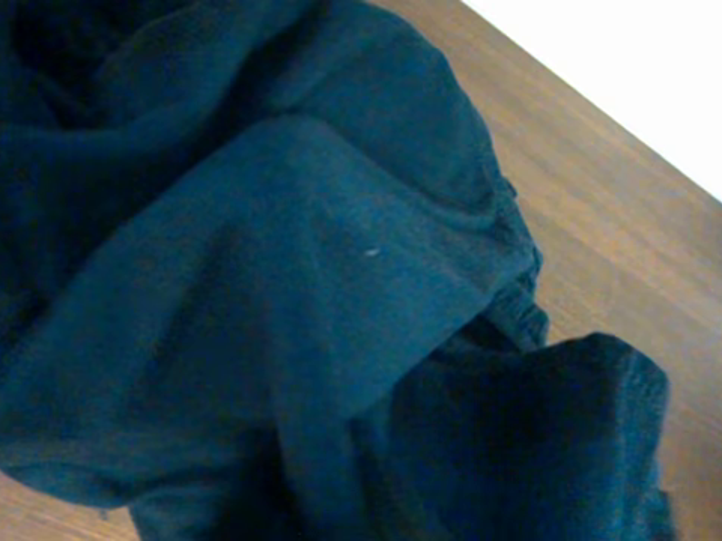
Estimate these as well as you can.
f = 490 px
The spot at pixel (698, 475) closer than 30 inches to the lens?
yes
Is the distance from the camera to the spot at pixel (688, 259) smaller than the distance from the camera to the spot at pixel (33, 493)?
no
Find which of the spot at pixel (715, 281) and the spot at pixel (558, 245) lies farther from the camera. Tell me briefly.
It's the spot at pixel (715, 281).
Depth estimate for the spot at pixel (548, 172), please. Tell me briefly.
Estimated at 17.3 inches.
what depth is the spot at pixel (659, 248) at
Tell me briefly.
Maybe 18.8 inches.
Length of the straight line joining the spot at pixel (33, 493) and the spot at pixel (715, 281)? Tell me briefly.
23.2 inches or so.
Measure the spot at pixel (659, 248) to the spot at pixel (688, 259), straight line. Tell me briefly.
My estimate is 1.6 inches.
